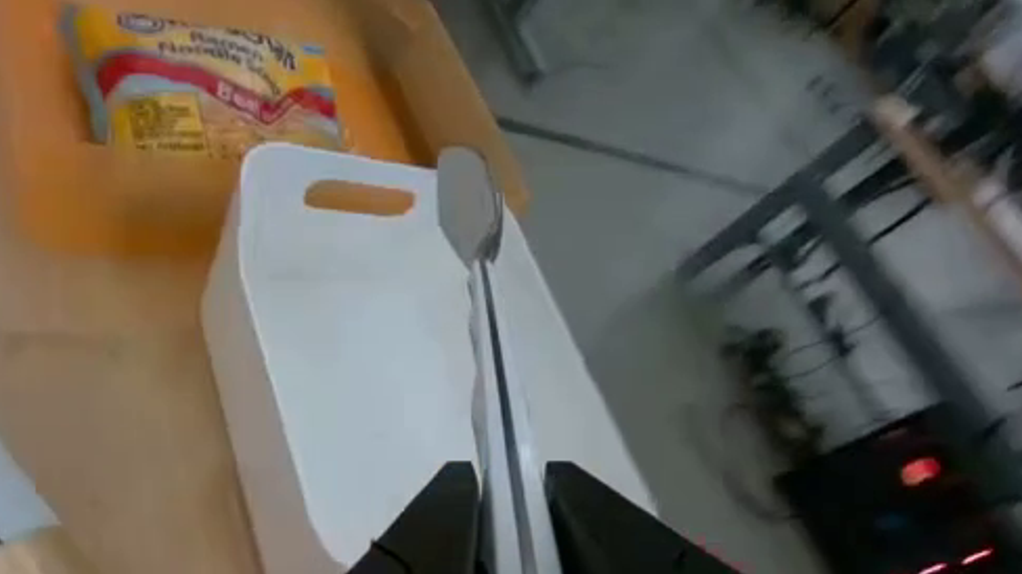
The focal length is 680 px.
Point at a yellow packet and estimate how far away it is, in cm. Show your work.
Position in the image: (197, 89)
Opposite edges: (76, 71), (336, 113)
Apparent span = √((336 − 76)² + (113 − 71)²) = 263 px
True span ≈ 12.5 cm
Distance = focal length × true span ÷ apparent span = 680 × 12.5 ÷ 263 = 32.3 cm
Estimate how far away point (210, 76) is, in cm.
31.3
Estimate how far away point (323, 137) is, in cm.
34.9
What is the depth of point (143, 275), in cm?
29.5
